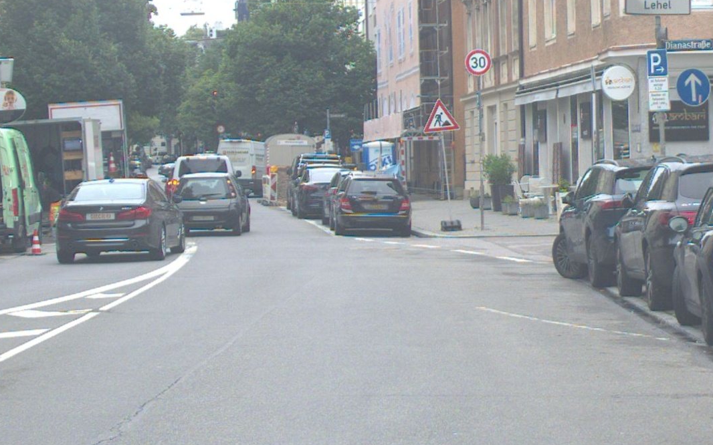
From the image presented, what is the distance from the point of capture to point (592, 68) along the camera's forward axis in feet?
196

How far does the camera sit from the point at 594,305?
2647 cm

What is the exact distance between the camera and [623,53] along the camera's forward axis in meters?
56.2

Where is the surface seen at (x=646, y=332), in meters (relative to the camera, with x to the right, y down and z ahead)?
(2.77, 1.04, 21.81)

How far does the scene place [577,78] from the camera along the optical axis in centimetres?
6317

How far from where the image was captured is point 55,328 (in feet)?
75.4

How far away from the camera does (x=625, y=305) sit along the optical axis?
1038 inches

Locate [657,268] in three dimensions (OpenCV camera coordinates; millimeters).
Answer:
(3359, 509, 25546)

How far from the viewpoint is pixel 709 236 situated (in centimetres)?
2122

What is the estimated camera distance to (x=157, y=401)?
15488 millimetres

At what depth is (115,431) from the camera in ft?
45.4
